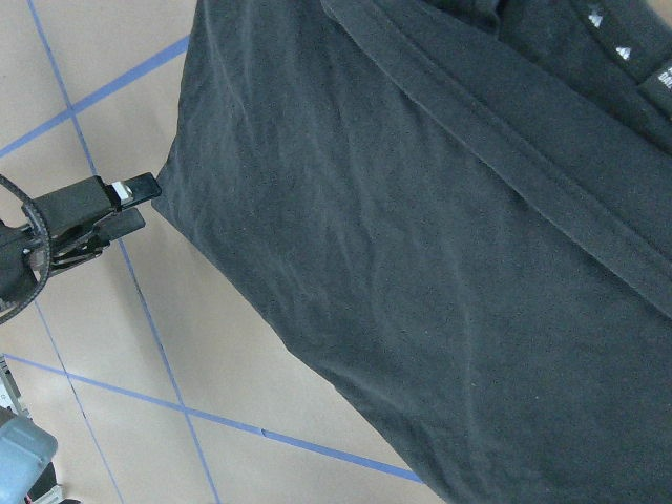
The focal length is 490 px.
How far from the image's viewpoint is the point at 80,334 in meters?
0.790

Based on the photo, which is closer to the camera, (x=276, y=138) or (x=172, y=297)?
(x=276, y=138)

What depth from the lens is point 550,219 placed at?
10.34 inches

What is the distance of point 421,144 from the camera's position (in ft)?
0.987

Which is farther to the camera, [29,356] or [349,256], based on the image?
[29,356]

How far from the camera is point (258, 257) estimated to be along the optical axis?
432 mm

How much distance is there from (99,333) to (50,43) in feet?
1.351

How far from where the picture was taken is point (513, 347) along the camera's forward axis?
0.307 m

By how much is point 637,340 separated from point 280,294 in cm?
26.8

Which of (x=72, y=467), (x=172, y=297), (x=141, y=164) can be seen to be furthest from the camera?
(x=72, y=467)

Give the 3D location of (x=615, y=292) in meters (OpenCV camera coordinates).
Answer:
(0.149, 0.022, 0.259)

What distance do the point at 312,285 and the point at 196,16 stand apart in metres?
0.229

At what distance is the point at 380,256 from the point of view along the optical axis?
1.141ft

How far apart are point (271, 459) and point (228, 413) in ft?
0.245

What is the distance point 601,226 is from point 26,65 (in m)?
0.647

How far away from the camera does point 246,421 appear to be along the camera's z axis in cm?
55.9

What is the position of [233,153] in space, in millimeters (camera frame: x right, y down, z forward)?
(-87, -81, 405)

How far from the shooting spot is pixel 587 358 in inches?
11.06

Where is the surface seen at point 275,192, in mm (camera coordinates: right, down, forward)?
(-50, -47, 393)

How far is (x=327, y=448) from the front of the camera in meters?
0.480

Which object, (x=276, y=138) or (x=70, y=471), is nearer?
(x=276, y=138)

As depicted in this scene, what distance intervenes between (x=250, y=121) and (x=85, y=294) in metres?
0.483

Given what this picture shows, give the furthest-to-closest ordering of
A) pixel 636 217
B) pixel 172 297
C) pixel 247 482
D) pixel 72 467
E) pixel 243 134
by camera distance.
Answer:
pixel 72 467
pixel 247 482
pixel 172 297
pixel 243 134
pixel 636 217
